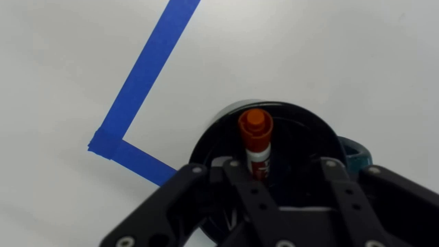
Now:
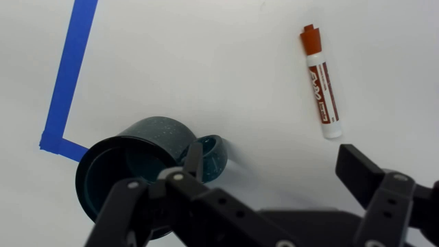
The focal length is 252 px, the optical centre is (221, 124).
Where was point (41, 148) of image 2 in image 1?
[89, 149]
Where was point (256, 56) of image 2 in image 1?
[383, 72]
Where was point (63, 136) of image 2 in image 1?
[124, 138]
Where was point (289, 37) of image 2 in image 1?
[424, 56]
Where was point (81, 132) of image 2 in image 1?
[148, 136]
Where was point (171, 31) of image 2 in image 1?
[291, 30]
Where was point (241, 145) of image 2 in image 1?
hidden
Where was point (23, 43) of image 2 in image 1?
[103, 17]
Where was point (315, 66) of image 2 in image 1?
out of view
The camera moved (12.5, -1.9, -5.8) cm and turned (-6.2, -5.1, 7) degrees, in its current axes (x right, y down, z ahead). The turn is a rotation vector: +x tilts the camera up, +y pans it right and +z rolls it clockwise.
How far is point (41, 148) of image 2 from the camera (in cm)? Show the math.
Match in image 1: (89, 149)
Lens distortion: small
Without the rotation = (89, 149) rotated by (6.2, 5.1, -7) degrees = (119, 135)
Parallax in x = 119 − 41 = 78 px
Pixels from centre = 119 − 221 = -102 px
Depth = (focal length × move right − pixels from centre × move ahead) ÷ parallax = (252 × 12.5 − (-102) × (-5.8)) ÷ 78 = (3150 − 591.6) ÷ 78 = 2558.4 ÷ 78 = 32.8 cm
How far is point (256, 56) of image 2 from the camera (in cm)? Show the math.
Match in image 1: (383, 72)
Lens distortion: small
Without the rotation = (383, 72) rotated by (6.2, 5.1, -7) degrees = (413, 15)
Parallax in x = 413 − 256 = 157 px
Pixels from centre = 413 − 221 = 192 px
Depth = (focal length × move right − pixels from centre × move ahead) ÷ parallax = (252 × 12.5 − 192 × (-5.8)) ÷ 157 = (3150 − (-1113.6)) ÷ 157 = 4263.6 ÷ 157 = 27.2 cm
